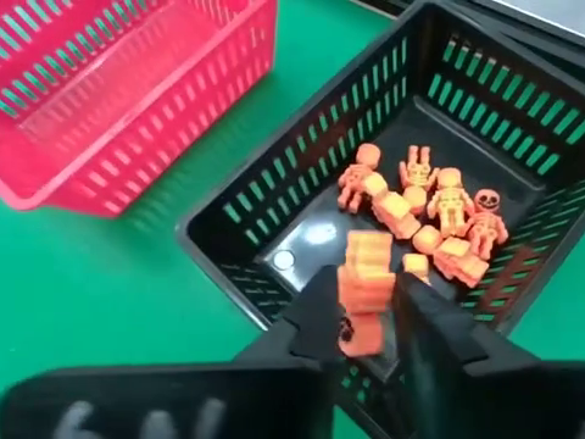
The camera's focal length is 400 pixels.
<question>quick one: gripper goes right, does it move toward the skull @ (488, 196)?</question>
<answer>Yes.</answer>
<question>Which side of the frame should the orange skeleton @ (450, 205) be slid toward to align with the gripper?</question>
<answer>Left.</answer>
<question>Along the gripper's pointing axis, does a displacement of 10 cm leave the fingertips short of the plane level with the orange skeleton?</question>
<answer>No.</answer>
